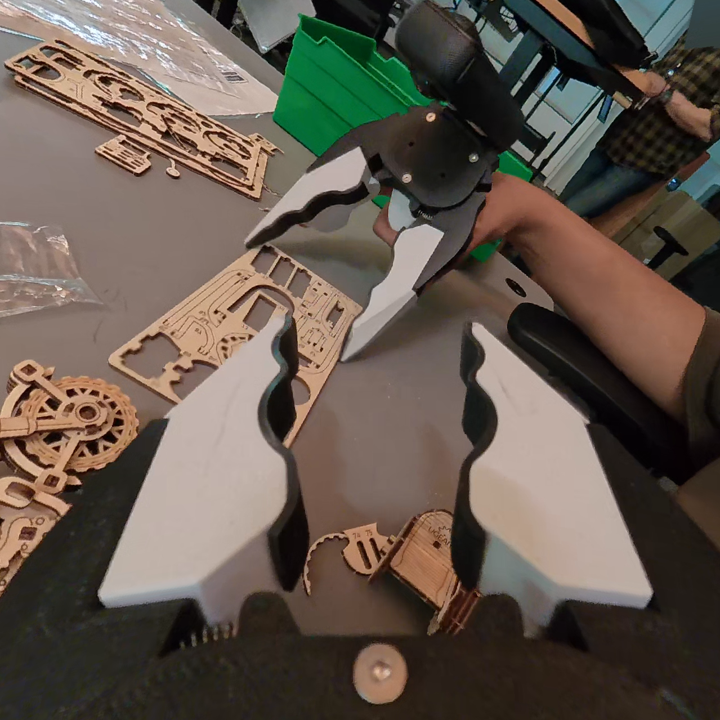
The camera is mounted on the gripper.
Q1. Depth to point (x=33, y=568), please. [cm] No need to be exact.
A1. 7

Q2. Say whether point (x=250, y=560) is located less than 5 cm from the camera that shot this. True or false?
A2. false

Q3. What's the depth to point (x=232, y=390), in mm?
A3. 102

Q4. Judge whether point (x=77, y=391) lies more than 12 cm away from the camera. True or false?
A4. true

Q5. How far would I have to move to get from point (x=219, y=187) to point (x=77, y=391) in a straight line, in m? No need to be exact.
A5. 0.25

